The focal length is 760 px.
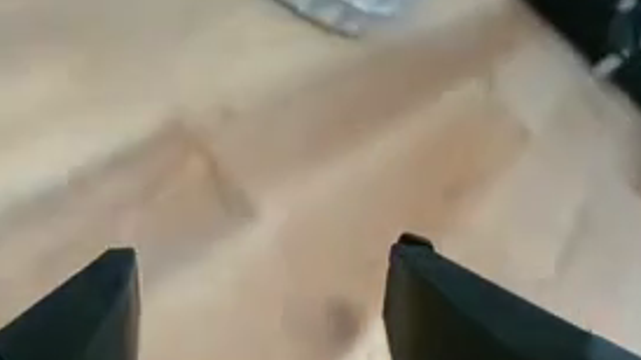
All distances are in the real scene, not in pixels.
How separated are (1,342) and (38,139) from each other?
0.399 ft

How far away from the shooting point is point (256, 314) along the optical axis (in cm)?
19.7

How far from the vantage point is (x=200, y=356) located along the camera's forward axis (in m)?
0.174

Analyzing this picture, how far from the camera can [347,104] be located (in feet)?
1.060

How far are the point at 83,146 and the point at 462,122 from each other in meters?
0.246

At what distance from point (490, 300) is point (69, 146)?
131 mm

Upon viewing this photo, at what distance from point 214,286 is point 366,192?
101 mm

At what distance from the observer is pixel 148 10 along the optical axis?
0.864 feet

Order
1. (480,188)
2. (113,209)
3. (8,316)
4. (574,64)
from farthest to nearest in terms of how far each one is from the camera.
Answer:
(574,64), (480,188), (113,209), (8,316)

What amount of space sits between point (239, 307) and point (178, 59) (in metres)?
0.099

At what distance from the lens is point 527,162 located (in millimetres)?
424

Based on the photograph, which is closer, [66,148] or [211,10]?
[66,148]

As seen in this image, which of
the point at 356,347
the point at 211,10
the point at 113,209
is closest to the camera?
the point at 113,209

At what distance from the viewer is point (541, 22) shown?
0.719 m

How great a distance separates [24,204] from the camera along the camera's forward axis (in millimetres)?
167

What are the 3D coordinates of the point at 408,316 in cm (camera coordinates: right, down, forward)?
(1.1, 1.7, 10.0)

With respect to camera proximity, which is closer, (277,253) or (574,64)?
(277,253)

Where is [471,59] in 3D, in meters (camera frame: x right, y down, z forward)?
(0.091, -0.075, 0.491)

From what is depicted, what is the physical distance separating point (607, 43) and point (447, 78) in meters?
0.326

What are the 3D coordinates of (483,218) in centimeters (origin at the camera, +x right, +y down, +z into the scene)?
(6.6, 1.6, 33.6)

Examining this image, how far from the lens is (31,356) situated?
6.9 cm

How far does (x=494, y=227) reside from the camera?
33.7cm

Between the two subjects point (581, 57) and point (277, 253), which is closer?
point (277, 253)
